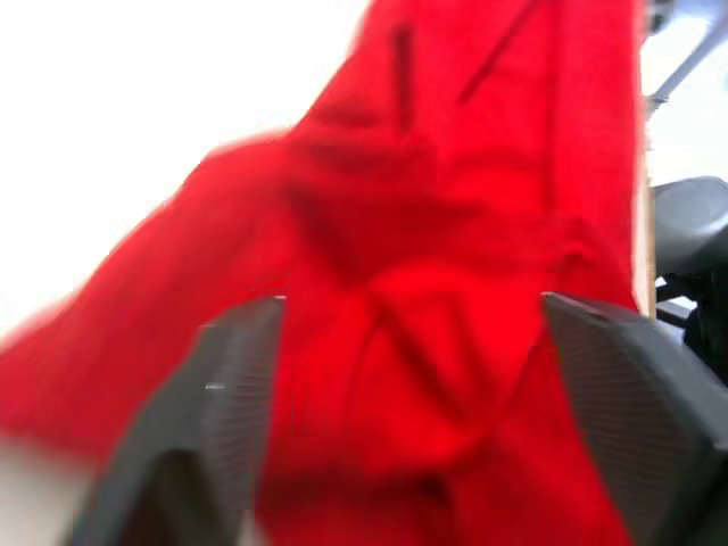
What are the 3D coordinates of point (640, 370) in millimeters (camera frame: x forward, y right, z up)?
(67, 42, -14)

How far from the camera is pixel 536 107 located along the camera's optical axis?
19.4cm

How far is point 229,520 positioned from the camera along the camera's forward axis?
0.064 meters

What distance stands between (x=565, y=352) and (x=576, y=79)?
0.535 ft

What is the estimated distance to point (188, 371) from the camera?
2.59 inches

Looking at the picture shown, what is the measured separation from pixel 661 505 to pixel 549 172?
0.455ft

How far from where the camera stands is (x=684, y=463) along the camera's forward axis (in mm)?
59

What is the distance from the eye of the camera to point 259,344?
80 millimetres

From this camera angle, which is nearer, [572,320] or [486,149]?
[572,320]

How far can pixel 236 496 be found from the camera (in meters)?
0.067

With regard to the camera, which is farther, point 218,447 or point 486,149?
point 486,149

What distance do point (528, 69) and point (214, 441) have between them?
0.673ft

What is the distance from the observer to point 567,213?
16.4 centimetres

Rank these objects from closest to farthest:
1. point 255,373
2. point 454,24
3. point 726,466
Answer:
point 726,466, point 255,373, point 454,24

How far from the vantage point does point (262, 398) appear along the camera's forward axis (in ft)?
0.260

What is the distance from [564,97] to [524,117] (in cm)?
2.4

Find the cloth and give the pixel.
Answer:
(421, 342)

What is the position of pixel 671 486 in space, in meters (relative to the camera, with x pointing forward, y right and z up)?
(0.061, 0.043, -0.029)
